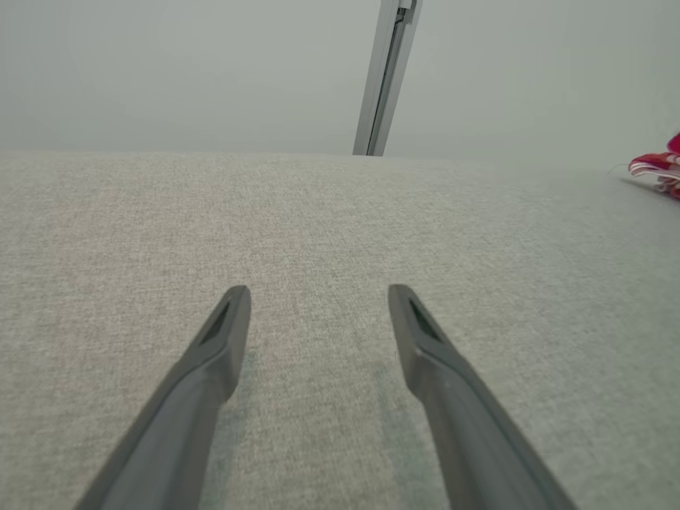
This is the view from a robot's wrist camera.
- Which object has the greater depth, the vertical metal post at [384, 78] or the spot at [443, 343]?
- the vertical metal post at [384, 78]
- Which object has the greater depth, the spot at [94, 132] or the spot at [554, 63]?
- the spot at [554, 63]
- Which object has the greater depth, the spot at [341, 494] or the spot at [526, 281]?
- the spot at [526, 281]
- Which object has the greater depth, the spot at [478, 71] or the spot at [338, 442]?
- the spot at [478, 71]
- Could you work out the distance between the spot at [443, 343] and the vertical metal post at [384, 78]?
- 615 mm
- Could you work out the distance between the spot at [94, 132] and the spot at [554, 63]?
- 805 mm
